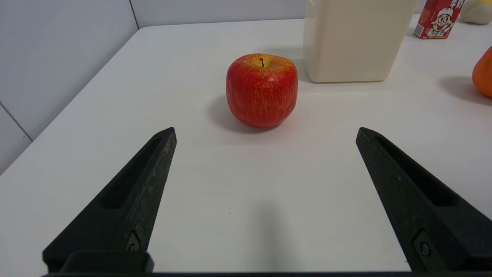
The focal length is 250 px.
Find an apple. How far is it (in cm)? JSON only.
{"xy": [262, 90], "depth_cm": 22.6}
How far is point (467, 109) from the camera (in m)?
0.29
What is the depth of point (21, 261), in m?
0.17
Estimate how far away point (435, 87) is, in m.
0.33
